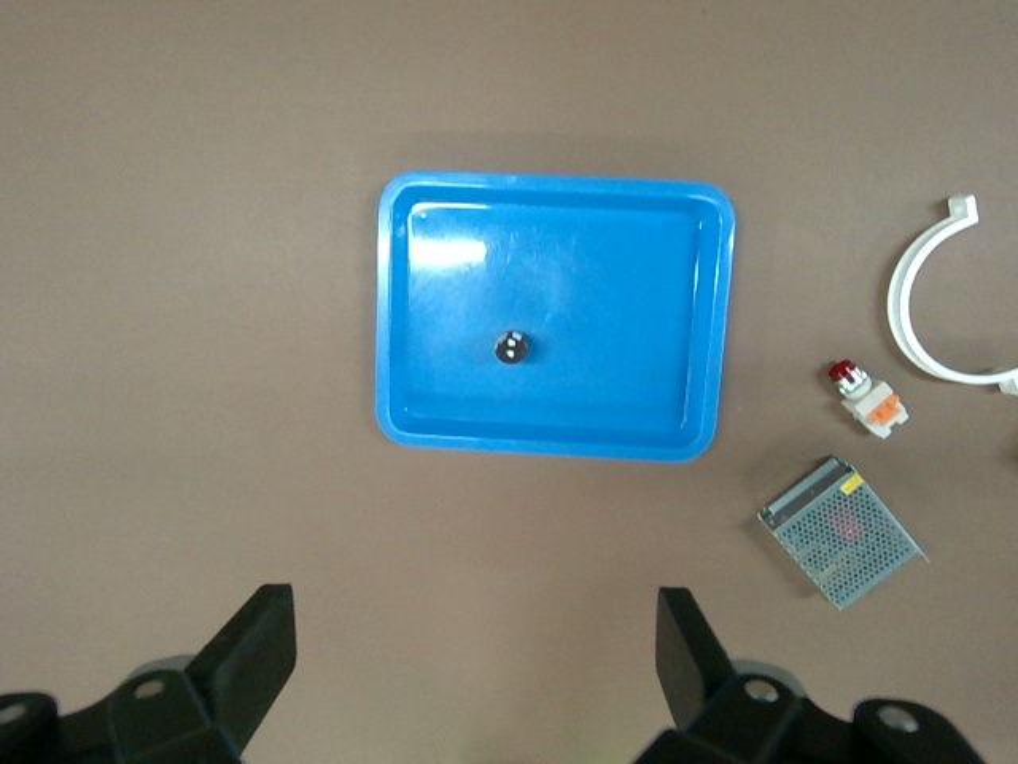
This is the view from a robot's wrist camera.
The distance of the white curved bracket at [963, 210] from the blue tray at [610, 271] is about 32.6cm.
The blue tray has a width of 33.3cm.
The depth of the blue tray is 60.5cm.
